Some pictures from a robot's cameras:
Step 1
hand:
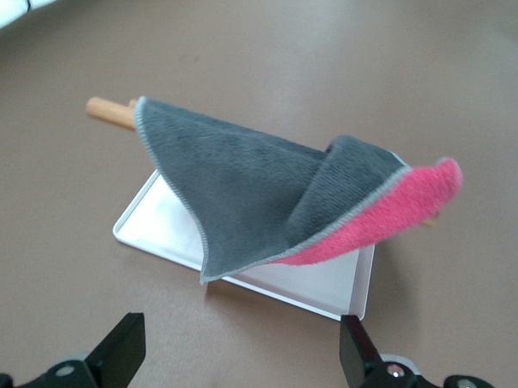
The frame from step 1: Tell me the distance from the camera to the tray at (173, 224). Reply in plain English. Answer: Around 0.325 metres.
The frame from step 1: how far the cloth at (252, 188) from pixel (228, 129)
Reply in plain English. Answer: That's roughly 0.044 metres.
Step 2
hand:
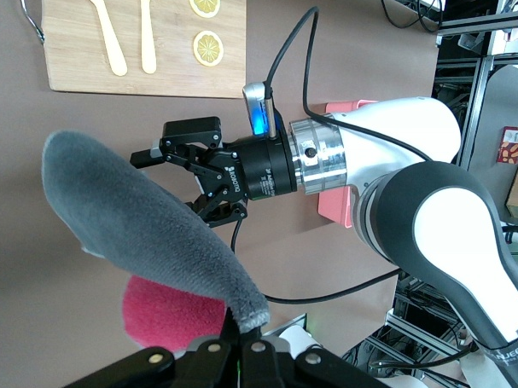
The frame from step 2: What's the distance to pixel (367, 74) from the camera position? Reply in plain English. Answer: Depth: 0.926 metres.
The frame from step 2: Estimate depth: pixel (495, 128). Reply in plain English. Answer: Somewhere near 1.760 metres.
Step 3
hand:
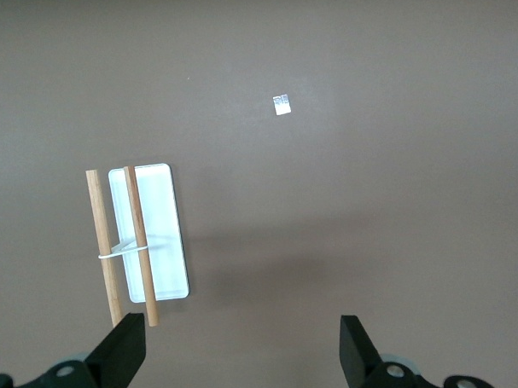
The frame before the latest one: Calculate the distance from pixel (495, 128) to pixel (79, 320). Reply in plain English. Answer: The distance is about 2.070 metres.
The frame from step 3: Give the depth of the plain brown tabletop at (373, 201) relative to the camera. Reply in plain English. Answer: The camera is 0.563 metres from the plain brown tabletop at (373, 201).
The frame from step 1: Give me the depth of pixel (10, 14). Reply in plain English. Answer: Looks like 0.530 metres.
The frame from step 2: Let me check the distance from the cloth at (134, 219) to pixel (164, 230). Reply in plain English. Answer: Approximately 0.016 metres.
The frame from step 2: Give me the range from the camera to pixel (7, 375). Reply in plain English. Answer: It's 0.509 metres away.
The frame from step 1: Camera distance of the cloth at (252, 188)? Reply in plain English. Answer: Roughly 0.218 metres.
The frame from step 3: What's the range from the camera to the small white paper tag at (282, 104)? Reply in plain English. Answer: I'd say 0.549 metres.
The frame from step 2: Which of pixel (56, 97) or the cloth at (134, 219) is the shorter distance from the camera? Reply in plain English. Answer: Looks like the cloth at (134, 219).
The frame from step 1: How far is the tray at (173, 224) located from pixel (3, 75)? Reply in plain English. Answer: 0.335 metres
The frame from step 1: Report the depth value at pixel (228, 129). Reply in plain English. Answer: Close to 0.226 metres.
